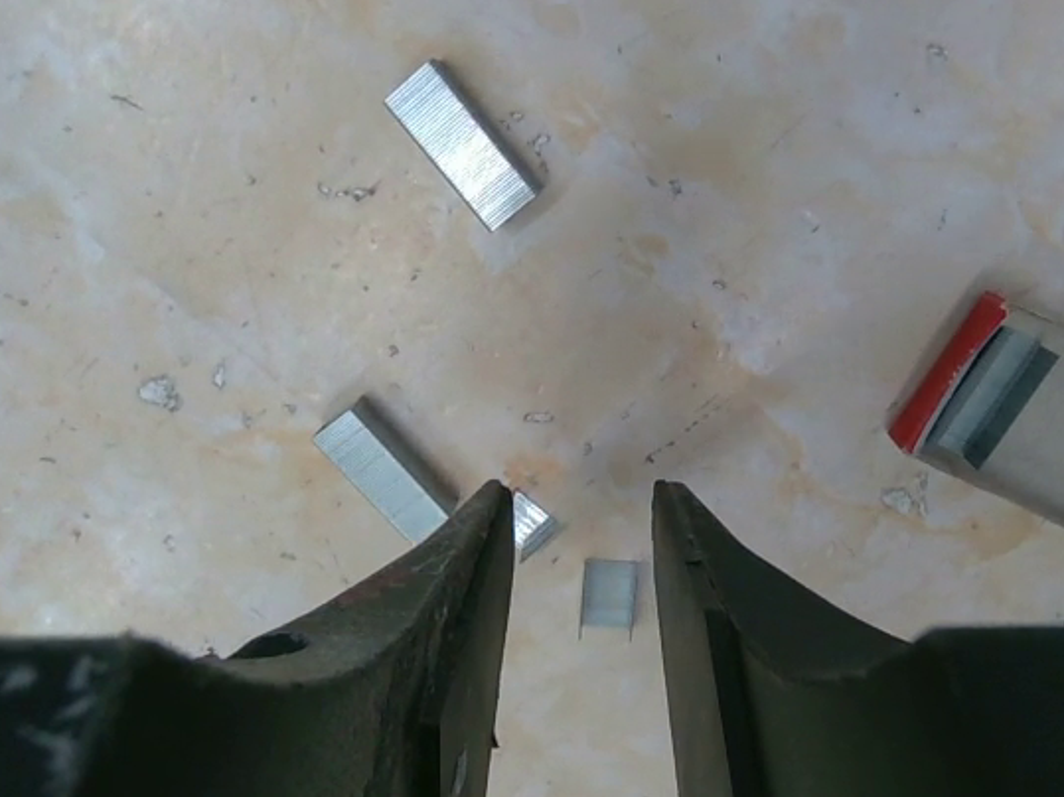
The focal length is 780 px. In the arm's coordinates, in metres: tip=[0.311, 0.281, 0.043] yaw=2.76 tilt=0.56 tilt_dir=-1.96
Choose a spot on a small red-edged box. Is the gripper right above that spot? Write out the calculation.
Small red-edged box: at (1025, 411)
Spot straight below the gripper: (587, 440)
Gap right in the image ≈ 0.098 m
Gap up in the image ≈ 0.009 m
Image right, in the arm's axes = (cos(yaw), sin(yaw)) = (cos(2.76), sin(2.76)) = (-0.928, 0.372)
Image up, in the arm's axes = (-sin(yaw), cos(yaw)) = (-0.372, -0.928)
Move = gap right × image right + gap up × image up = 0.098 × (-0.928, 0.372) + 0.009 × (-0.372, -0.928) = (-0.094, 0.028) m
Target = tip + move = (0.311, 0.281) + (-0.094, 0.028) = (0.217, 0.309) m
Distance to move = √((-0.094)² + 0.028²) = 0.098 m
Lined up (within 0.02 m)? 0.098 ≥ 0.02, so no
